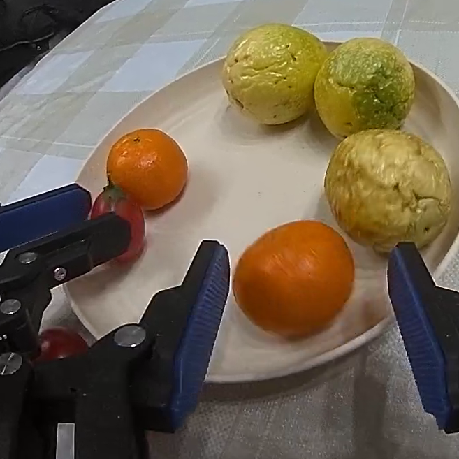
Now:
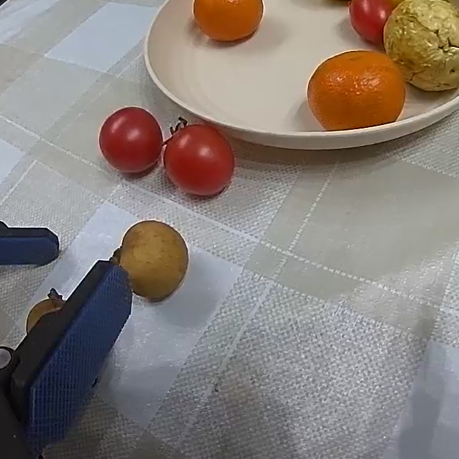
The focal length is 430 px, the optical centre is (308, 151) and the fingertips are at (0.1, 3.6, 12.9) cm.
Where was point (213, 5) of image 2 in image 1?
[122, 176]
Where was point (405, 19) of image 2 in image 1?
[350, 176]
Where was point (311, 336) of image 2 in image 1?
out of view
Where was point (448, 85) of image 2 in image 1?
[425, 242]
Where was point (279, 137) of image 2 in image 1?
[212, 366]
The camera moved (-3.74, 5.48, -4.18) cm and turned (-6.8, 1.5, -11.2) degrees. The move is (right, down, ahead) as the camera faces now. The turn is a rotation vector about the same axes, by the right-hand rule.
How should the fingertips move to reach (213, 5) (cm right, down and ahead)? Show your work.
Same point in image 1: (122, 176)
Lens distortion: significant, but it mostly cancels in the depth
Corrected for the turn = (122, 176) rotated by (6.8, -1.5, 11.2) degrees = (111, 87)
Shift in x = 111 − 213 = -102 px
Pixels from centre = 111 − 308 = -197 px
Depth = (focal length × move right − pixels from centre × move ahead) ÷ shift = (430 × (-3.74) − (-197) × (-4.18)) ÷ (-102) = (-1608.2 − 823.46) ÷ (-102) = -2431.66 ÷ (-102) = 23.8 cm
Right of the camera ≈ -5.6 cm
Down from the camera ≈ -8.5 cm
From the fingertips = (right, down, depth) − fingertips = (-5.6, -8.5, 23.8) − (0.1, 3.6, 12.9) = (-5.7, -12.1, 10.9) cm
Between the fingers? no
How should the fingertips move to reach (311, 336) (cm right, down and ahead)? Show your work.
Same point in image 1: out of view, so can't triangulate
Depth ≈ 13.9 cm
Right of the camera ≈ 0.1 cm
Down from the camera ≈ 6.4 cm
From the fingertips = (right, down, depth) − fingertips = (0.1, 6.4, 13.9) − (0.1, 3.6, 12.9) = (0.0, 2.8, 1.0) cm
Between the fingers? no
